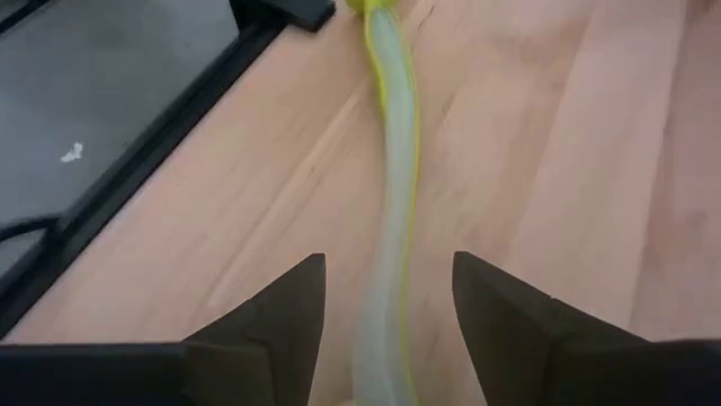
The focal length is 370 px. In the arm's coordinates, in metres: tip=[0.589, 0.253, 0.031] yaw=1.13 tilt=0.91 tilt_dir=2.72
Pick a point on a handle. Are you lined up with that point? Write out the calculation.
Handle: pixel (388, 321)
Going straight down, the gripper lands at: (388, 296)
Error right in the image ≈ -0.001 m
Error up in the image ≈ -0.009 m
Image right, in the arm's axes = (cos(yaw), sin(yaw)) = (cos(1.13), sin(1.13)) = (0.427, 0.904)
Image up, in the arm's axes = (-sin(yaw), cos(yaw)) = (-0.904, 0.427)
Move = error right × image right + error up × image up = -0.001 × (0.427, 0.904) + (-0.009) × (-0.904, 0.427) = (0.008, -0.005) m
Goal = tip + move = (0.589, 0.253) + (0.008, -0.005) = (0.597, 0.248) m
Distance to move = √(0.008² + (-0.005)²) = 0.009 m
Lined up (within 0.02 m)? 0.009 < 0.02, so yes
